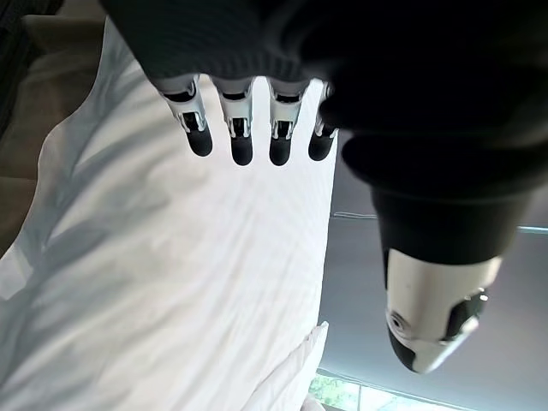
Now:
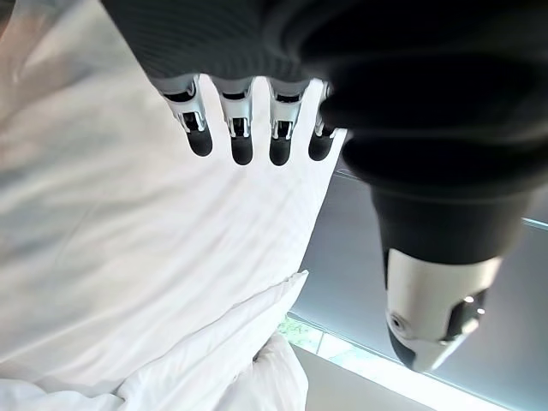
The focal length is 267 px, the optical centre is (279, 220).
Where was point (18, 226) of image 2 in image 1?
[54, 376]
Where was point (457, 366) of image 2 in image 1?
[510, 396]
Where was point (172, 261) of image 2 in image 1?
[189, 367]
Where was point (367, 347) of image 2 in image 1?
[410, 393]
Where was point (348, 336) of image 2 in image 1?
[387, 385]
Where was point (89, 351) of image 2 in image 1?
out of view
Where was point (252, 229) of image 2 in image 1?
[260, 305]
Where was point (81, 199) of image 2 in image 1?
[104, 339]
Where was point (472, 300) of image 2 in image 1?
on the gripper
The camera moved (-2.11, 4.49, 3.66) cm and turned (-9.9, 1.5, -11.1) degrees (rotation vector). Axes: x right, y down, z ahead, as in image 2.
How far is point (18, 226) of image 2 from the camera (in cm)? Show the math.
Same point in image 1: (54, 376)
Lens distortion: small
Corrected for the turn = (54, 376) rotated by (9.9, -1.5, 11.1) degrees = (37, 279)
Disparity in y = 279 - 226 = 53 px
Pixels from centre = 279 - 220 = 59 px
Depth = (focal length · move down - pixels from centre · move ahead) / disparity = (267 · 4.49 - 59 · 3.66) / 53 = (1198.83 - 215.94) / 53 = 982.89 / 53 = 18.5 cm
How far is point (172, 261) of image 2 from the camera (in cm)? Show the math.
Same point in image 1: (189, 367)
Lens distortion: small
Corrected for the turn = (189, 367) rotated by (9.9, -1.5, 11.1) degrees = (167, 294)
Disparity in y = 294 - 261 = 33 px
Pixels from centre = 294 - 220 = 74 px
Depth = (focal length · move down - pixels from centre · move ahead) / disparity = (267 · 4.49 - 74 · 3.66) / 33 = (1198.83 - 270.84) / 33 = 927.99 / 33 = 28.1 cm
